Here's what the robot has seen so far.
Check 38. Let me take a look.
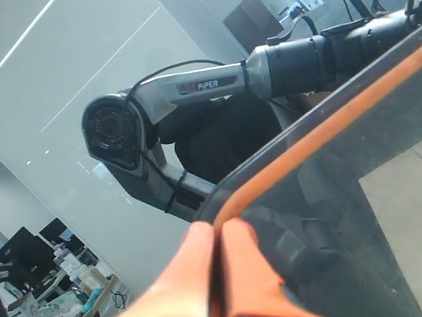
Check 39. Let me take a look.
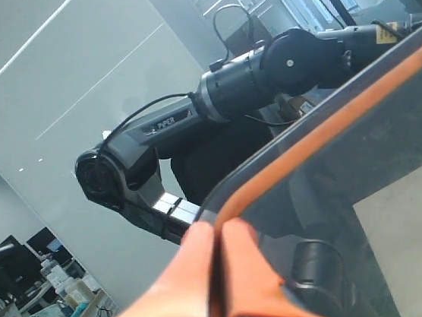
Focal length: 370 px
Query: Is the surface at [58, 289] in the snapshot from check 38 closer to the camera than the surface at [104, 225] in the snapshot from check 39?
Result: No
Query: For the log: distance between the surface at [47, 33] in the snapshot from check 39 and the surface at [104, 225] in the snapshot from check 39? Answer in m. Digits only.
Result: 0.95
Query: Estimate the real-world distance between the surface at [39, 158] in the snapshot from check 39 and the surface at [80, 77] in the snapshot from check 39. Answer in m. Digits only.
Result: 0.47
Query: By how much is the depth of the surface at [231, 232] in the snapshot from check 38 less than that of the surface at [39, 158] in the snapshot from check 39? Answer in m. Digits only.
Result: 1.77
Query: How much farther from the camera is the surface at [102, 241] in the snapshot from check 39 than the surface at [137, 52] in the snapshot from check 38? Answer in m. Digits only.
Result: 0.28
